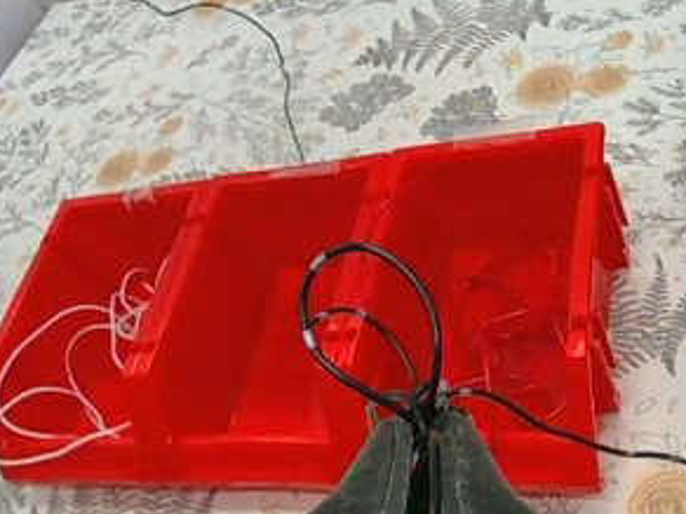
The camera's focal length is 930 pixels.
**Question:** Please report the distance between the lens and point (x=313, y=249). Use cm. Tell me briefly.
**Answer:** The camera sees point (x=313, y=249) at a depth of 58.5 cm.

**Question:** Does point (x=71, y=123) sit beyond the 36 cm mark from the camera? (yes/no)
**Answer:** Yes.

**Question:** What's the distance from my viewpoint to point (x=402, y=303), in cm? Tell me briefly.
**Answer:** The depth of point (x=402, y=303) is 48.5 cm.

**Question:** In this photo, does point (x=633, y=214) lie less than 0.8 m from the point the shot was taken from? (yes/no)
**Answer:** Yes.

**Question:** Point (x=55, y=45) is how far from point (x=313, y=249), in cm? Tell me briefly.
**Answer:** The actual distance between point (x=313, y=249) and point (x=55, y=45) is close to 50.7 cm.

